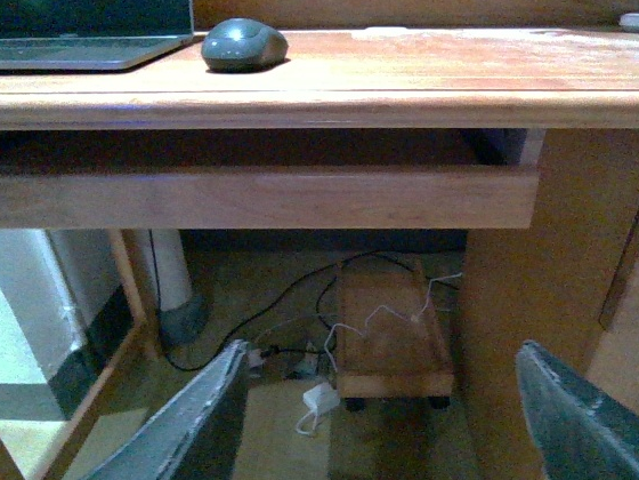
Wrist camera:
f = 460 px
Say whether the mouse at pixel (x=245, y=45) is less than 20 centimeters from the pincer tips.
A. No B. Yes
A. No
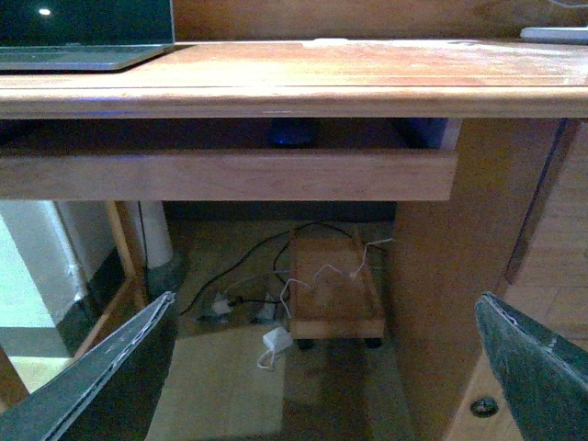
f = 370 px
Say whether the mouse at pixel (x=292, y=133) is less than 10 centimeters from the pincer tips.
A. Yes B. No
B. No
